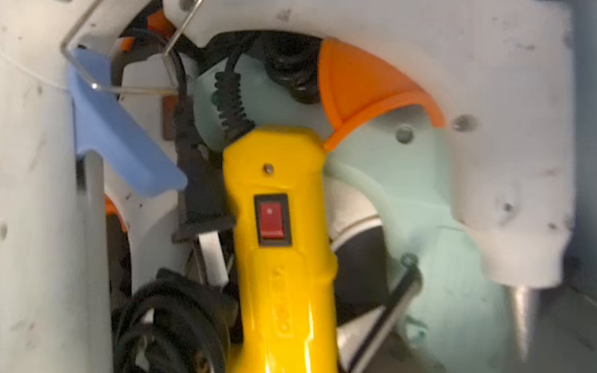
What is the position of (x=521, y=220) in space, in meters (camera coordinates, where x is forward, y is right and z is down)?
(0.151, 0.056, 0.008)

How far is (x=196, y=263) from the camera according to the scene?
158 millimetres

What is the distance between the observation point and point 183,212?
15.6 centimetres

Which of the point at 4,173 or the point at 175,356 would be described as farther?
the point at 175,356

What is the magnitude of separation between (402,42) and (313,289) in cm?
6.9

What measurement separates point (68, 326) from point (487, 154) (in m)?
0.12

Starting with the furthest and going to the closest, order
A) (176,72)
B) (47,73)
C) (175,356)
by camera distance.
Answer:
(176,72), (175,356), (47,73)

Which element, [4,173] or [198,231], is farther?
[198,231]

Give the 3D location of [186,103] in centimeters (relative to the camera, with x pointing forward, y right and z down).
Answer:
(16.2, -3.8, -2.6)

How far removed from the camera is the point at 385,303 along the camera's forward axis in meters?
0.17

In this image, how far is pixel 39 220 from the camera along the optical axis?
114mm

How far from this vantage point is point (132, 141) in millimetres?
107

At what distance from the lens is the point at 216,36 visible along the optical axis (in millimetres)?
156

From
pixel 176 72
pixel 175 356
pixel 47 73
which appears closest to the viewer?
pixel 47 73

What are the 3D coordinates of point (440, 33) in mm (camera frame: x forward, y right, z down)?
(139, 34, -37)

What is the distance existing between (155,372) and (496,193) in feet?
0.34

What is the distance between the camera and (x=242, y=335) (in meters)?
0.16

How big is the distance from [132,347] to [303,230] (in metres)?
0.06

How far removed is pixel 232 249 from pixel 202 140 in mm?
35

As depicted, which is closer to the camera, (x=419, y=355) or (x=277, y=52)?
(x=277, y=52)

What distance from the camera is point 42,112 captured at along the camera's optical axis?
113 millimetres

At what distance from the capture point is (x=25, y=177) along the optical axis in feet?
0.37

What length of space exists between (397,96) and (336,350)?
0.07m
